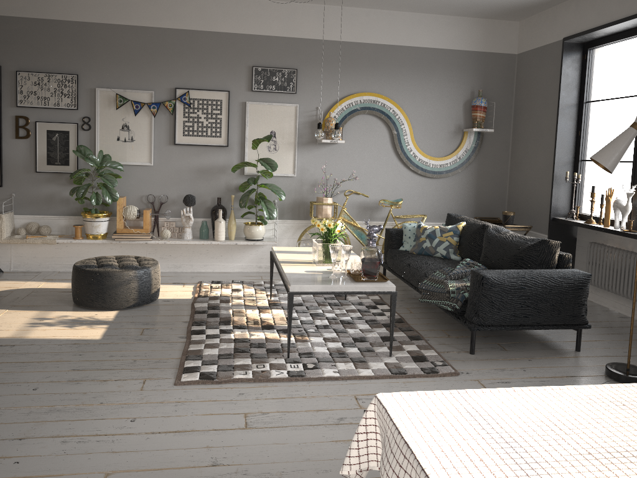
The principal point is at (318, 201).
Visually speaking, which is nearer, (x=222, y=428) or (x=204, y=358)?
(x=222, y=428)

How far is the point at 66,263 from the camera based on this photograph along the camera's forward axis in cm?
589

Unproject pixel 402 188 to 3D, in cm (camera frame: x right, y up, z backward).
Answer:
(99, 15, -644)

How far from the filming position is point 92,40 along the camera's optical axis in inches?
226

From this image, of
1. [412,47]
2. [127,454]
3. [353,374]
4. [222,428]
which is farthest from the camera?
[412,47]

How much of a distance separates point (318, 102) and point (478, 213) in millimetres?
2347

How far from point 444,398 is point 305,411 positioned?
1.75 meters

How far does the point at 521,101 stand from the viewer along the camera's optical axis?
6401 mm

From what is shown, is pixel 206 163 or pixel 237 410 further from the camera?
pixel 206 163

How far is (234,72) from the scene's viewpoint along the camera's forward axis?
19.7 ft

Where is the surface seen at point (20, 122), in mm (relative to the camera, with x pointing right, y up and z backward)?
(-3084, 817, -5690)

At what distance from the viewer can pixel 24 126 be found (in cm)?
569

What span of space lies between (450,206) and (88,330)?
4.22 m

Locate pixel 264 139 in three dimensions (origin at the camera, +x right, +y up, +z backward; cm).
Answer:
(-57, 64, -575)

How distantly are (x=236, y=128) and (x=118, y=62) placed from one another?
54.8 inches

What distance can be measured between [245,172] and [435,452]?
517cm

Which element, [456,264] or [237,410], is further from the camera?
[456,264]

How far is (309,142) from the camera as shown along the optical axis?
621cm

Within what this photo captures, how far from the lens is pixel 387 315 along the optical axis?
183 inches

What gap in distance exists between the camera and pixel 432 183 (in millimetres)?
6499

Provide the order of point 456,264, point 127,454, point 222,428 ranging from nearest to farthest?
point 127,454 < point 222,428 < point 456,264

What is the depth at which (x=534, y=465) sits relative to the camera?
1.06 meters

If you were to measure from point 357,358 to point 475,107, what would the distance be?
3752 millimetres
